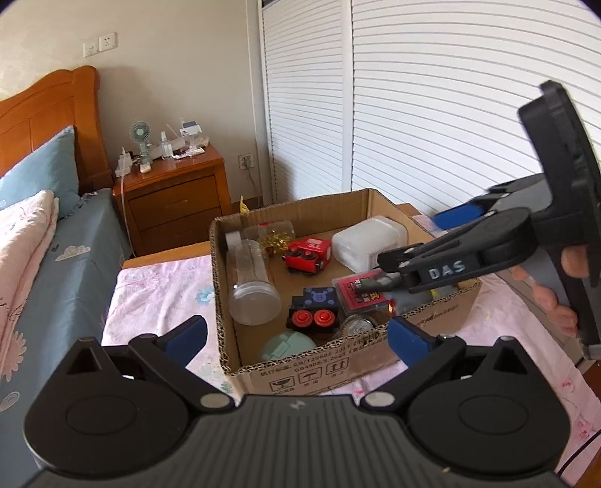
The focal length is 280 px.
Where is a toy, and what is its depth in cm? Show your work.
Location: (310, 255)
Edge pixels: (285, 252), (330, 258)
Size in the image = √((330 − 285)² + (258 − 252)²) = 45 px
Physical size ≈ 6.0 cm
Distance = focal length × physical size / size in the image = 280 × 6.0 / 45 = 37.3 cm
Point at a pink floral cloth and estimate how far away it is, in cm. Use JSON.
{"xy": [153, 298], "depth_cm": 35.9}
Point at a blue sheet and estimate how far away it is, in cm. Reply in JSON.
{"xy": [67, 304], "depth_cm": 46.6}
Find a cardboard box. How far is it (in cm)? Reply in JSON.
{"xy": [326, 366], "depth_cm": 21.5}
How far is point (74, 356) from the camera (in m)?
0.066
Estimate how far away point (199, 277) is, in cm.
39.0
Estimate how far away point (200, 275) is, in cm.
39.4
